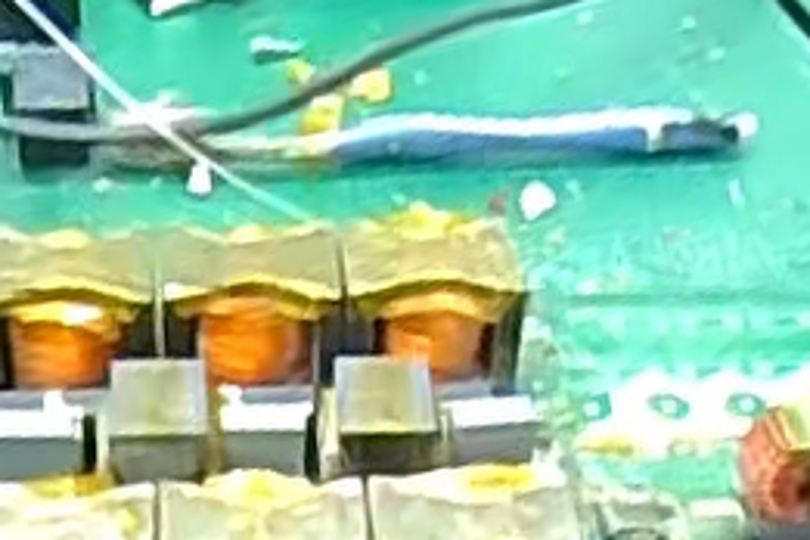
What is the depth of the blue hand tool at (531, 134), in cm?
54.7
